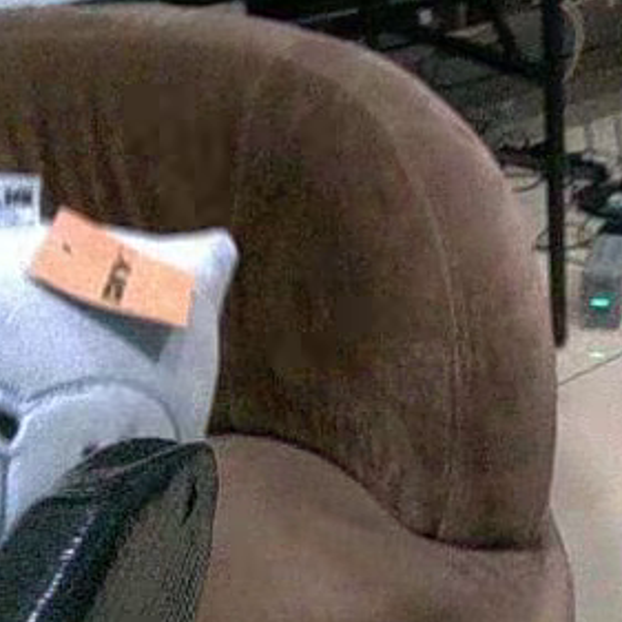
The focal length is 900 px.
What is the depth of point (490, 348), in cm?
61.5
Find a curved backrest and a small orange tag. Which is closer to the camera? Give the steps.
Curved backrest: at (386, 346), depth: about 65.5 cm
Small orange tag: at (85, 264), depth: about 32.3 cm
Comparison: 32.3 < 65.5
Answer: small orange tag
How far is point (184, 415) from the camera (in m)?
0.360
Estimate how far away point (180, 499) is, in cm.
8.9
